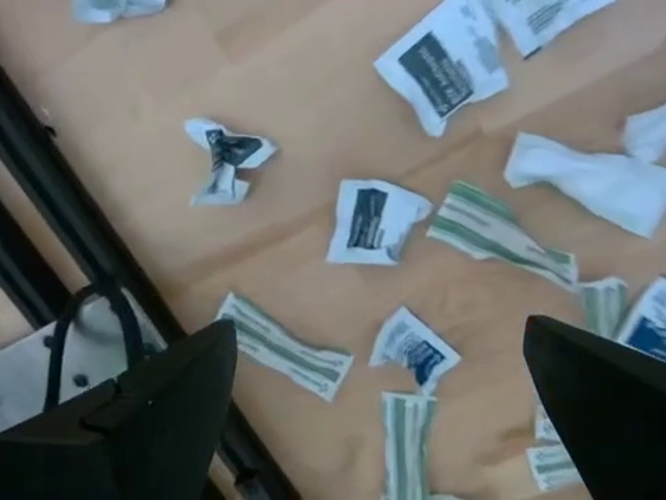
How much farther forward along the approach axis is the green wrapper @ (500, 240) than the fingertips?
5.3 inches
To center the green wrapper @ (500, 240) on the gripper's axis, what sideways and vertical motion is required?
right: 3.1 inches / down: 0.8 inches
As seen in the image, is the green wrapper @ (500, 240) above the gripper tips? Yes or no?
yes
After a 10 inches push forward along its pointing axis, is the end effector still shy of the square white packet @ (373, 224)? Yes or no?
no
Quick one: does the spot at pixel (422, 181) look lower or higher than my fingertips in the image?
higher
